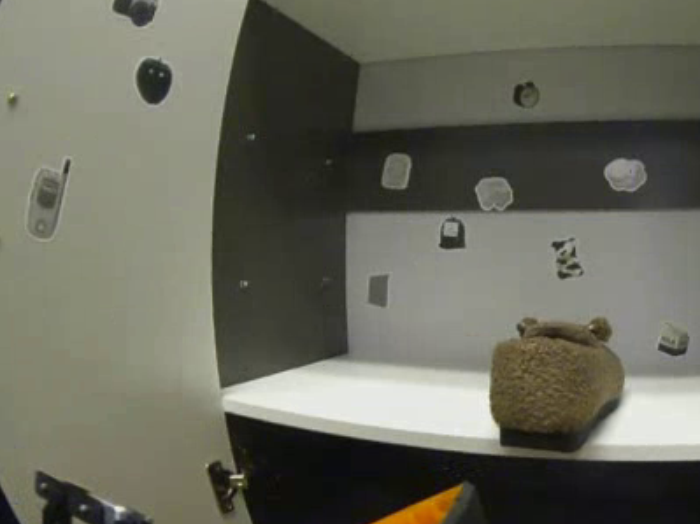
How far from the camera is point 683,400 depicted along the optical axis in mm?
438

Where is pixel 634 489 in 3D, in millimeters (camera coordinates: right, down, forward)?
(307, 321, 557)

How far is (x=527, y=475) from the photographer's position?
642mm

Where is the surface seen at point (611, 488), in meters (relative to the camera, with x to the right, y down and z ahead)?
(0.283, 0.319, 0.572)

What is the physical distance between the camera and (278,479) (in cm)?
58.3

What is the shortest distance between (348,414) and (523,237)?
350 millimetres

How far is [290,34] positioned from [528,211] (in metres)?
0.38

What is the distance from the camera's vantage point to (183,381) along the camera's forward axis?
0.48m

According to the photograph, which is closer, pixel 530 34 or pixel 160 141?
pixel 160 141

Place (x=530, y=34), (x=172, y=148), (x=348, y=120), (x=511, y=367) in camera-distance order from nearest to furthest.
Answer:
(x=511, y=367), (x=172, y=148), (x=530, y=34), (x=348, y=120)

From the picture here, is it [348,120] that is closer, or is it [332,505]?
[332,505]

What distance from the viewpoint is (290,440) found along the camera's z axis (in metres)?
0.61

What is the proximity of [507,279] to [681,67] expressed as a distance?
38.3 cm

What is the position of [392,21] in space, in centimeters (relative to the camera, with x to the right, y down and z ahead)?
(2.7, -30.7, 59.3)

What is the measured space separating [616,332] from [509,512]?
284 mm

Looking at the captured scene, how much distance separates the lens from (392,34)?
632 mm

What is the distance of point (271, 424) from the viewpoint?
58.8 cm

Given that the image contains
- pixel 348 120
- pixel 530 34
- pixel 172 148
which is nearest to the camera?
pixel 172 148

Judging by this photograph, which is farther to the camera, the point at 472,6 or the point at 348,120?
the point at 348,120

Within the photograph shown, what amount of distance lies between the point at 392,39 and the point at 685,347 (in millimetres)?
568

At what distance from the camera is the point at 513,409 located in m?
0.36

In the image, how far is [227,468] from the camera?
0.51m

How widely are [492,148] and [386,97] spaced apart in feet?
0.58
